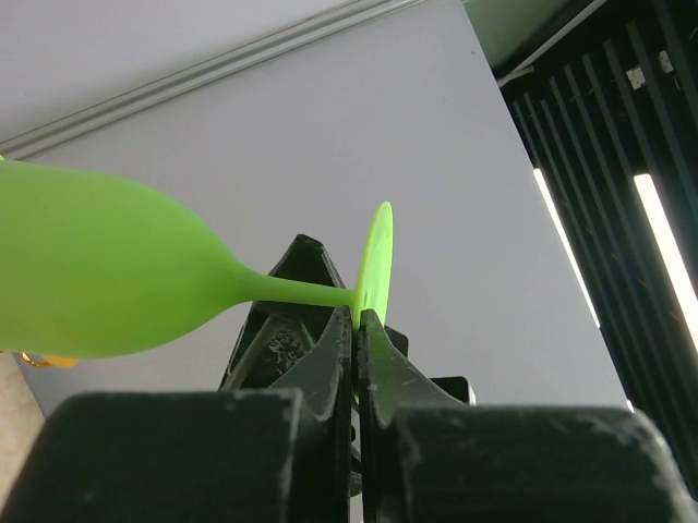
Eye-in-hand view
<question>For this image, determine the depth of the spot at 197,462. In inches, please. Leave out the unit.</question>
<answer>1.2</answer>
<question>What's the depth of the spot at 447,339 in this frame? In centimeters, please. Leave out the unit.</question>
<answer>75.5</answer>
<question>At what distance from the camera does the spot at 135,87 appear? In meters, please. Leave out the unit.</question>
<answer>0.709</answer>
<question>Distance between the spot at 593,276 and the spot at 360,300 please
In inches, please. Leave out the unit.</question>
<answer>109.3</answer>
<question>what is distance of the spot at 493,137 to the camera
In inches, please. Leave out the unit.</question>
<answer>29.3</answer>
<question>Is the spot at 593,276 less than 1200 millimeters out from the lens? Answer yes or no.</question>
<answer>No.</answer>
